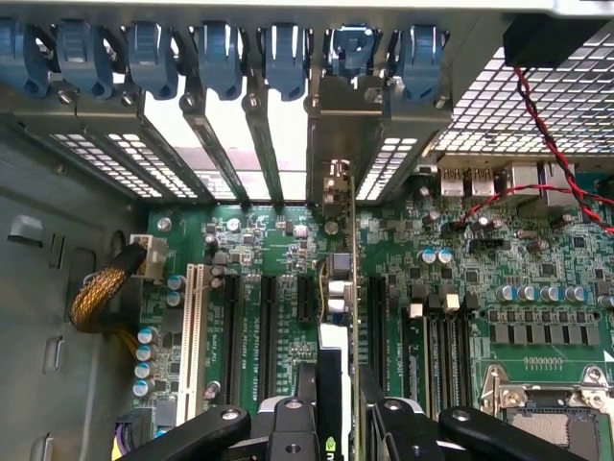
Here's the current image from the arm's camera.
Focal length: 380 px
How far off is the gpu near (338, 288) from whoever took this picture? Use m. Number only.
0.159
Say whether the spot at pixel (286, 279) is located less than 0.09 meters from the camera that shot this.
no
